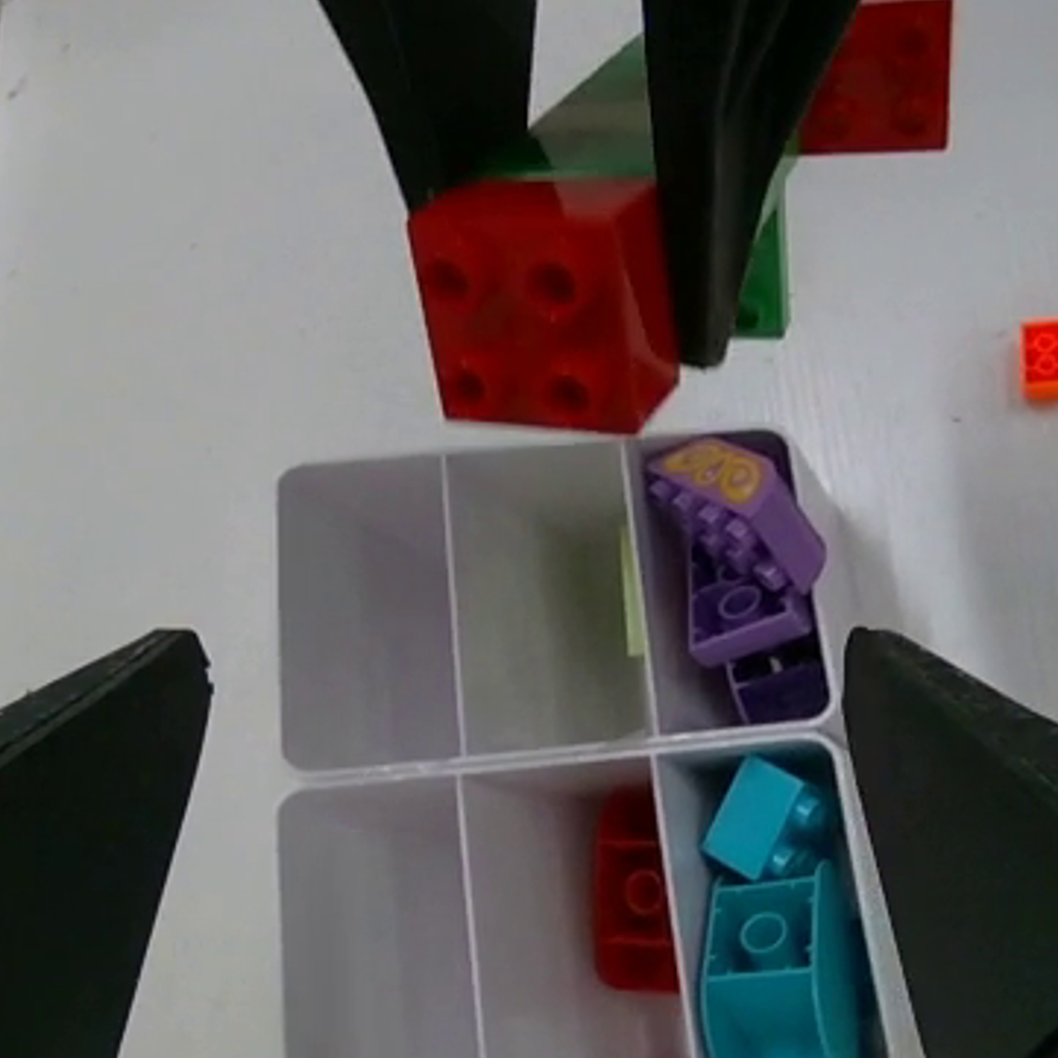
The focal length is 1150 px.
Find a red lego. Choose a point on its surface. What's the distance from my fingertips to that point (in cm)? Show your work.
Where the fingertips would meet: pixel (514, 657), depth ≈ 14.9 cm
Red lego: pixel (540, 274), depth ≈ 15.4 cm
Ahead = object depth - fingertip depth = 15.4 - 14.9 = 0.5 cm
Right of the fingertips ≈ 0.3 cm
Down from the fingertips ≈ -5.1 cm
Total distance = √(ahead² + right² + down²) = √(0.5² + 0.3² + (-5.1)²) = 5.1 cm
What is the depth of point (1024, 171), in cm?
41.7
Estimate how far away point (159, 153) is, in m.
0.621
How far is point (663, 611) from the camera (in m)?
0.346
